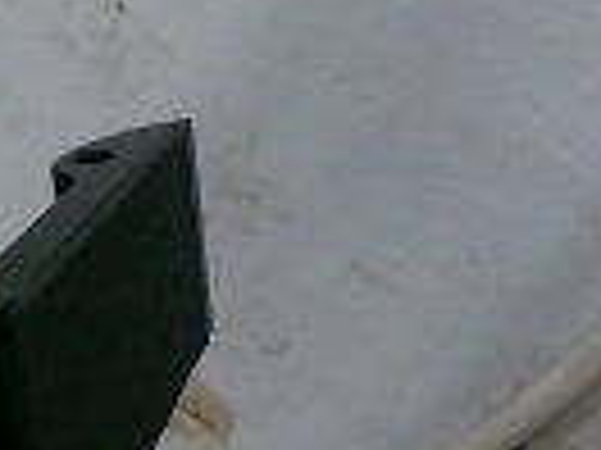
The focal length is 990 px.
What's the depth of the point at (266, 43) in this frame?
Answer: 0.196 metres
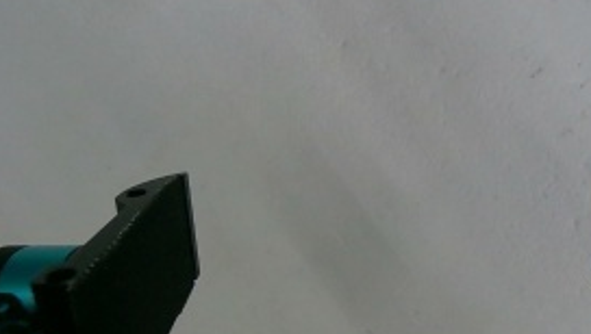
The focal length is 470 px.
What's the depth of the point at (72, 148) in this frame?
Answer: 0.191 metres
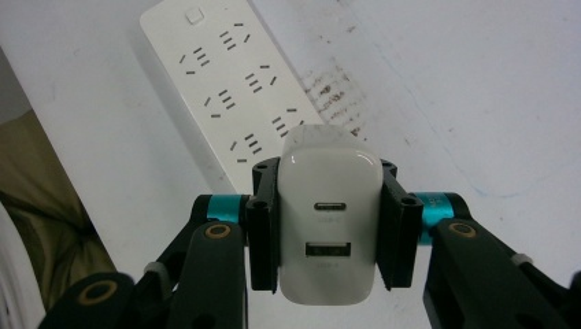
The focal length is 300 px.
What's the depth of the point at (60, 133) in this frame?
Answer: 0.272 metres
